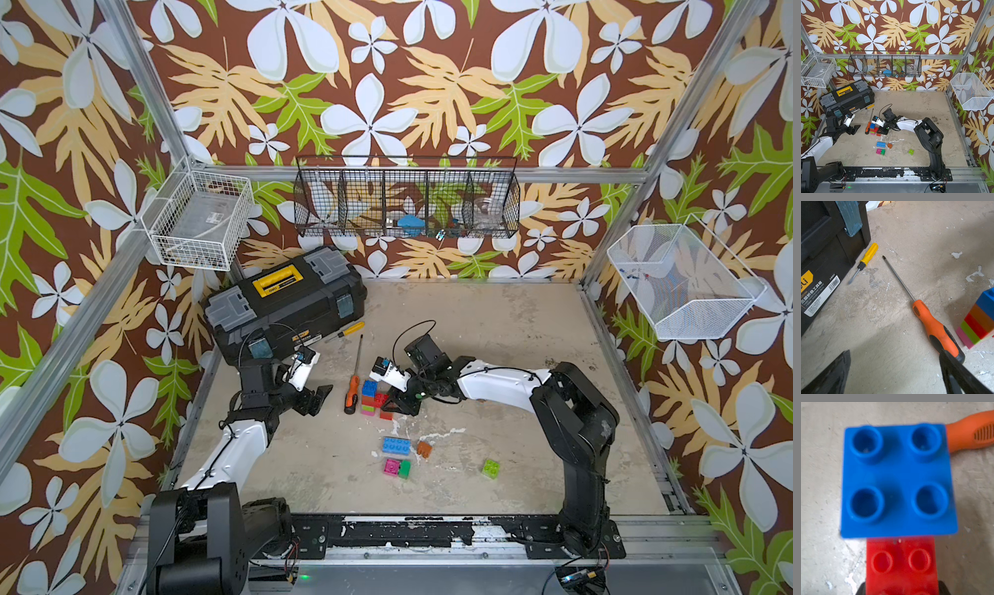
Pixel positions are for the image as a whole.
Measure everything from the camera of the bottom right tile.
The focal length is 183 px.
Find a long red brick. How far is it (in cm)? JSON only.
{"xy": [901, 579], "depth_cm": 7.6}
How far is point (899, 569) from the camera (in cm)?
7.7
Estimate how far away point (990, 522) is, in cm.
13.4
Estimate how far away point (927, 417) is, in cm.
16.9
